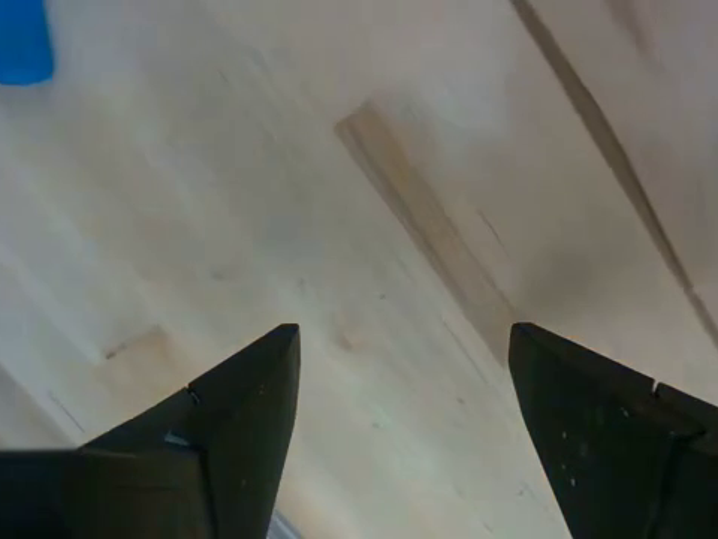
### Compute the depth of pixel (171,116) in camera coordinates.
1) 7 cm
2) 12 cm
2

### Work out how far pixel (136,315) is from the camera's viewpoint.
1) 16 cm
2) 8 cm
1

### Which sits closer to the camera, pixel (225,319) or pixel (403,231), in this frame?
1) pixel (403,231)
2) pixel (225,319)
1

